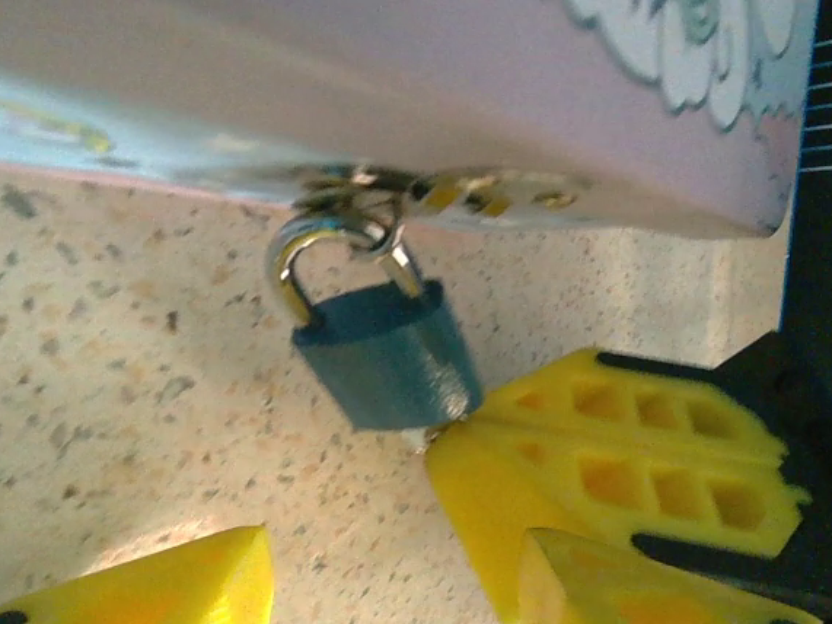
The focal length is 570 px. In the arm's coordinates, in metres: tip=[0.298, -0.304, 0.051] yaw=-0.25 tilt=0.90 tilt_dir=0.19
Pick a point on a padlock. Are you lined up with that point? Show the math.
Padlock: at (385, 349)
Going straight down, the gripper lands at: (258, 496)
Offset right in the image: about -0.005 m (as if seen from straight overhead; perspective puts the point's pixel right of the landing spot)
Offset up in the image: about 0.035 m
Image right, in the arm's axes = (cos(yaw), sin(yaw)) = (cos(-0.25), sin(-0.25)) = (0.969, -0.247)
Image up, in the arm's axes = (-sin(yaw), cos(yaw)) = (0.247, 0.969)
Move = offset right * image right + offset up * image up = -0.005 * (0.969, -0.247) + 0.035 * (0.247, 0.969) = (0.004, 0.035) m
Target = tip + move = (0.298, -0.304) + (0.004, 0.035) = (0.302, -0.269) m
Length of the move = sqrt(0.004^2 + 0.035^2) = 0.035 m
Lined up (within 0.02 m)? 0.035 >= 0.02, so no
